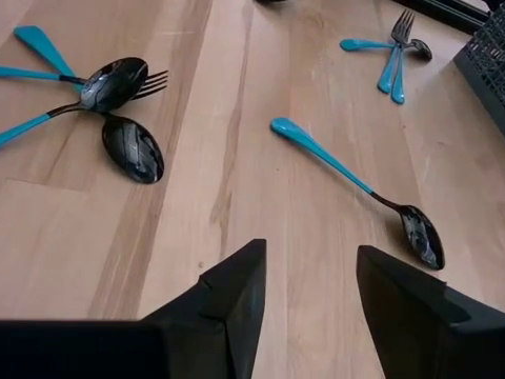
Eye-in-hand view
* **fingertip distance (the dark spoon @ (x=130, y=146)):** 17.8 centimeters
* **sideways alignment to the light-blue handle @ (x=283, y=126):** left: 0.9 centimeters
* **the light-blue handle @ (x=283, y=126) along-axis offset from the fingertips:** 21.2 centimeters
